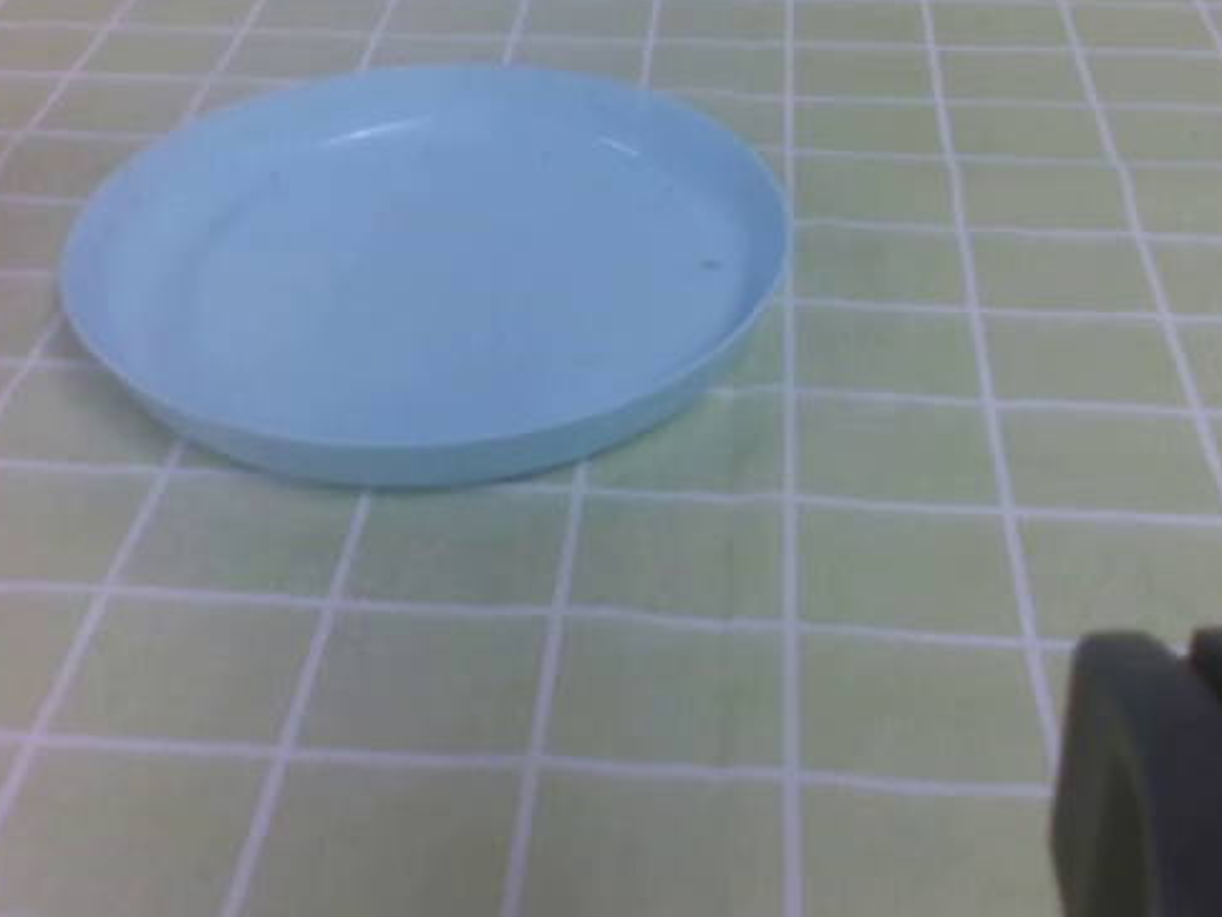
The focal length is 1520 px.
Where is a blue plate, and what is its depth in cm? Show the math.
Pixel: (422, 270)
Opposite edges: (61, 278), (782, 278)
Span in the image = 782 - 61 = 721 px
Actual span ~ 18.9 cm
Depth = focal length * actual span / span in the image = 1520 * 18.9 / 721 = 39.8 cm
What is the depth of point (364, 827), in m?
0.287
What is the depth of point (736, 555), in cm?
34.3
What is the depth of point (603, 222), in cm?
44.9
